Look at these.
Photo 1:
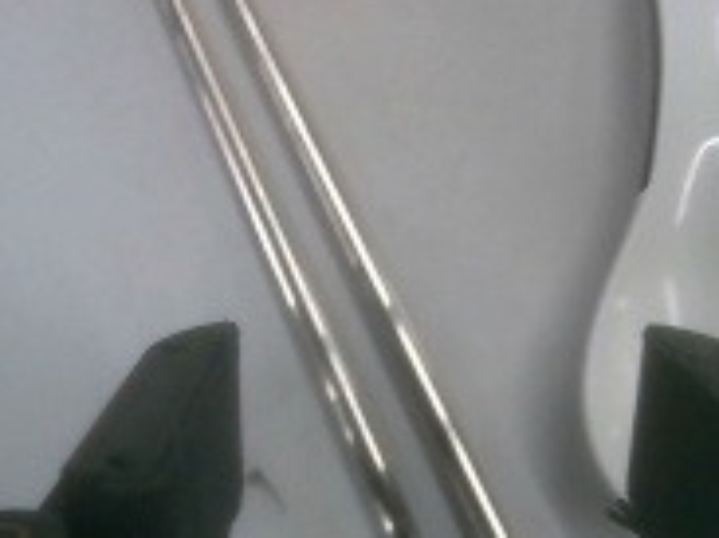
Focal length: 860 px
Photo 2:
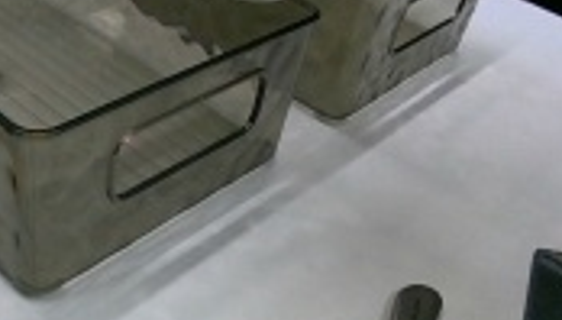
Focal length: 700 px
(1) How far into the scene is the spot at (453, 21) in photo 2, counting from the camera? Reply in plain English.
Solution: Roughly 44.6 centimeters from the viewpoint.
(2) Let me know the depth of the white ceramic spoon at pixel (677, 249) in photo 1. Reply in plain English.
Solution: About 15.9 centimeters from the camera.
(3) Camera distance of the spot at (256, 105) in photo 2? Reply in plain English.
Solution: Roughly 30.1 centimeters.
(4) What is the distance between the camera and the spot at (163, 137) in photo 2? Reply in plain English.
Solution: 33.6 centimeters.
